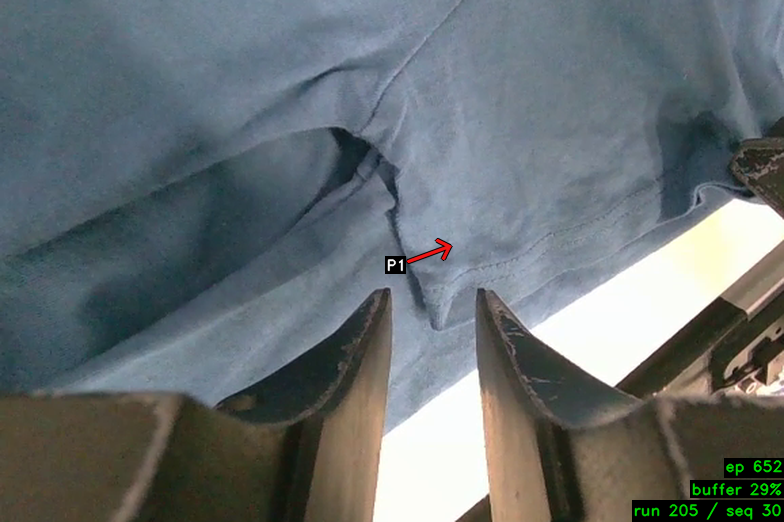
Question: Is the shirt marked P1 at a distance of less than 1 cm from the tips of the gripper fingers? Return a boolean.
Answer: false

